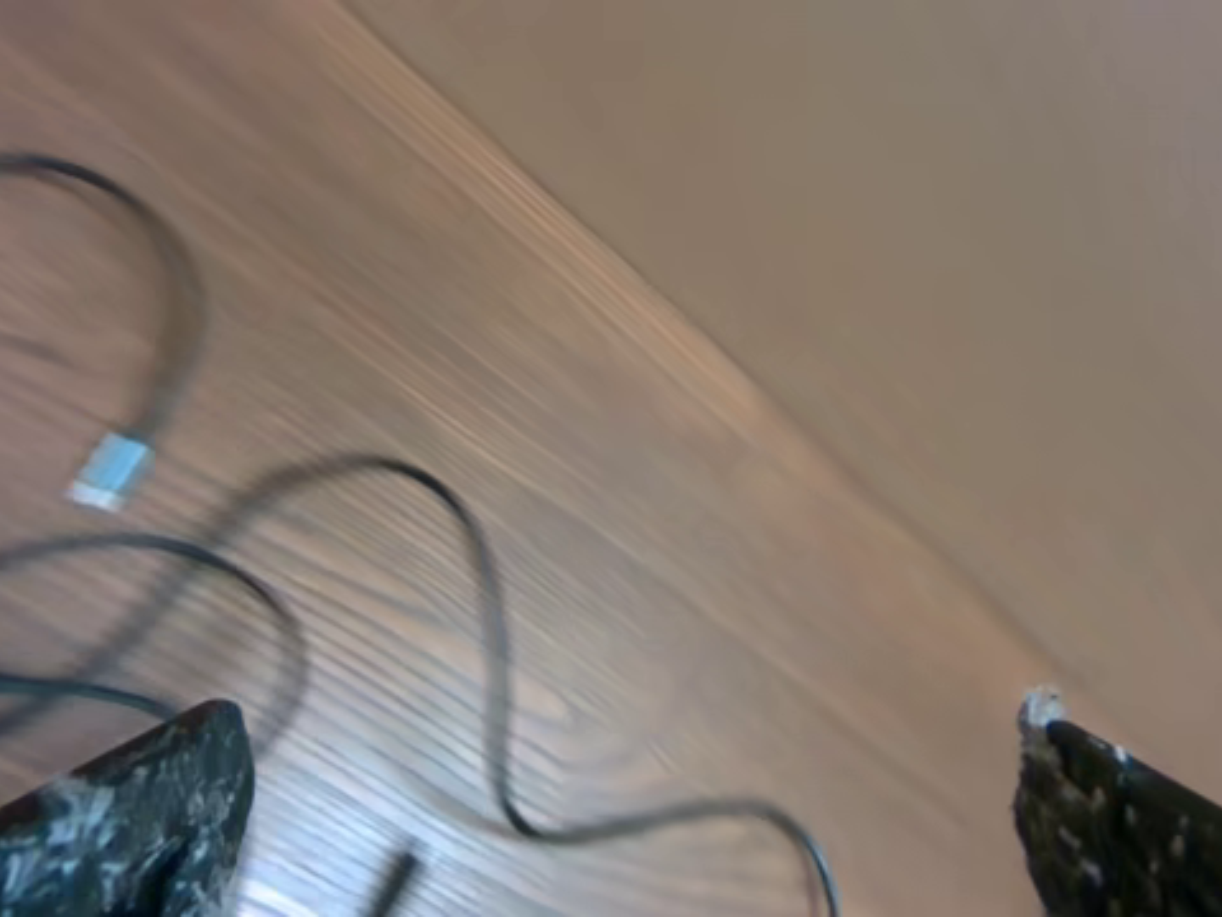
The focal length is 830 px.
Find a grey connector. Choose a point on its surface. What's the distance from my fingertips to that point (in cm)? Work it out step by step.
Where the fingertips would meet: pixel (638, 753), depth ≈ 9.5 cm
Grey connector: pixel (120, 459), depth ≈ 32.1 cm
Forward = object depth - fingertip depth = 32.1 - 9.5 = 22.6 cm
Right of the fingertips ≈ -20.5 cm
Down from the fingertips ≈ -3.4 cm
Distance = √(forward² + right² + down²) = √(22.6² + (-20.5)² + (-3.4)²) = 30.7 cm
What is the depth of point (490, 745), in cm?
36.9
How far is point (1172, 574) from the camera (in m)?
0.550
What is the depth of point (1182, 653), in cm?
60.3
